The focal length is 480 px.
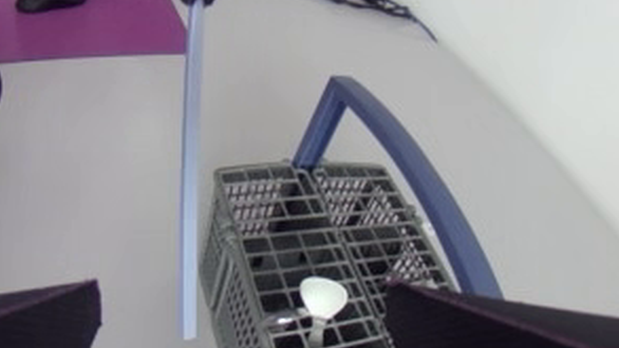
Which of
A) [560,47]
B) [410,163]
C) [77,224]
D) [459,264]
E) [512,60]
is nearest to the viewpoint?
[459,264]

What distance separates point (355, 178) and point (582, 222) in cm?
49.0

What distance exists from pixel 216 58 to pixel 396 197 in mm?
423

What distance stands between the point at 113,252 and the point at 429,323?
1.227 feet

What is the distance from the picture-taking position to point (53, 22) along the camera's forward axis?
65.6 centimetres

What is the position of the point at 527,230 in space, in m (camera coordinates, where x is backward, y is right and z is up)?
(-0.605, 0.298, -0.077)

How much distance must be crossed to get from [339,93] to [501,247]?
36.7 centimetres

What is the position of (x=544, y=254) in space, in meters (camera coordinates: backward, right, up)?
(-0.581, 0.314, -0.105)

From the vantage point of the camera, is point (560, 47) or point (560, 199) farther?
point (560, 47)

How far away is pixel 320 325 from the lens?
272 mm

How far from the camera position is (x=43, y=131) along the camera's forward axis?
18.94 inches

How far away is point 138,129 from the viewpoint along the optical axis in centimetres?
53.2

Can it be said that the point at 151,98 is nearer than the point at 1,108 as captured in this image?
No

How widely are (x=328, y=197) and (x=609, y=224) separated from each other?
1.955ft

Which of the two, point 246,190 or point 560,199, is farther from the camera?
point 560,199

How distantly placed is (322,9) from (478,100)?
369 millimetres

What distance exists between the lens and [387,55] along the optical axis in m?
0.87

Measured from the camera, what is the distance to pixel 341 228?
0.33 metres

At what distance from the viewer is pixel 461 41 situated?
96.3 cm

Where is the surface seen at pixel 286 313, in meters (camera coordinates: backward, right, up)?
(-0.272, -0.012, -0.081)

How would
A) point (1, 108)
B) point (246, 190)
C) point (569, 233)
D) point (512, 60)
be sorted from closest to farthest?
point (246, 190) < point (1, 108) < point (569, 233) < point (512, 60)

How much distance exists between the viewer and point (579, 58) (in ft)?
2.37

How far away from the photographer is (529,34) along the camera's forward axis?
2.657ft
